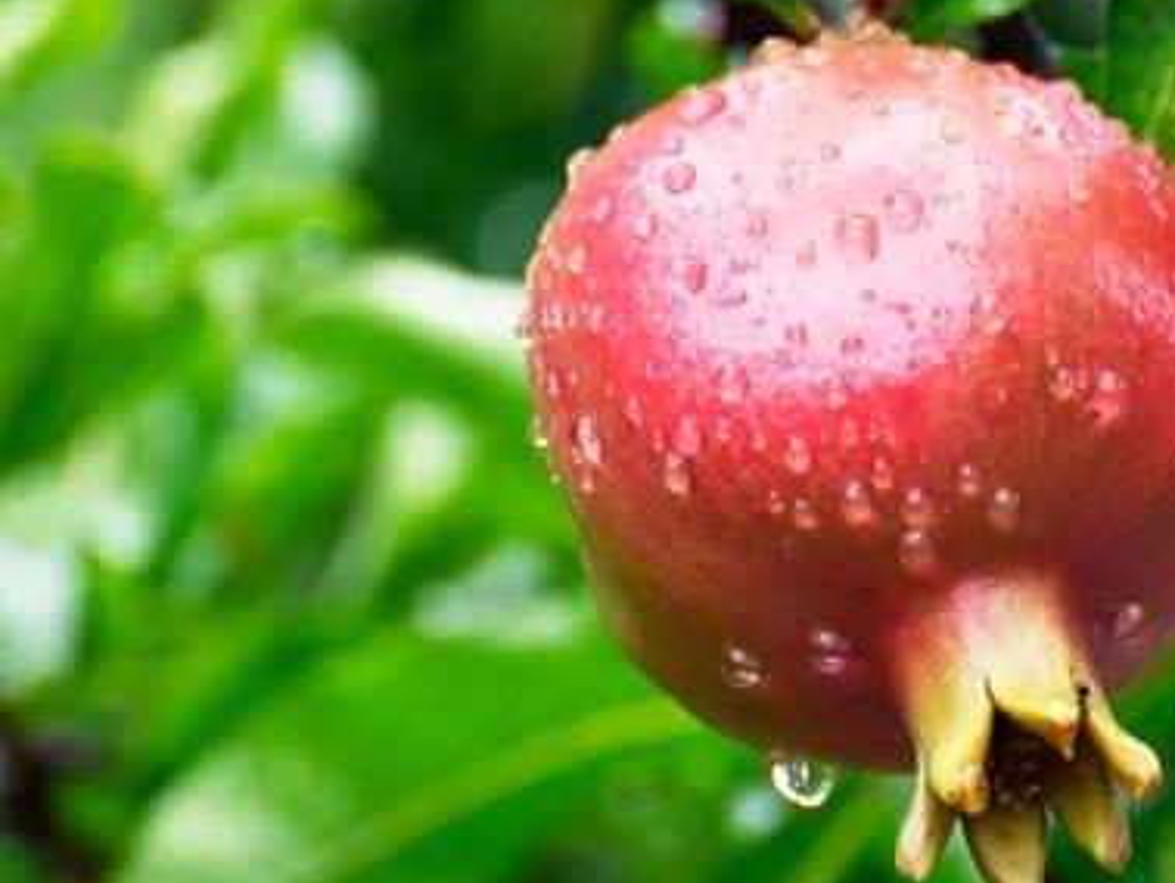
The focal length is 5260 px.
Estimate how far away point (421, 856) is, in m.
0.669
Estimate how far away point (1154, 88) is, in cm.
52.9
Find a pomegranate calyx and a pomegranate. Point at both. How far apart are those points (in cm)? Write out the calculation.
Pomegranate calyx: at (1011, 741), depth ~ 46.3 cm
Pomegranate: at (903, 427), depth ~ 45.0 cm
Difference in the image plane ~ 2.9 cm
Depth difference = 46.3 - 45.0 = 1.3 cm
Distance = sqrt(difference in the image plane**2 + depth difference**2) = sqrt(2.9**2 + 1.3**2) = 3.2 cm
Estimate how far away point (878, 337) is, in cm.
45.2
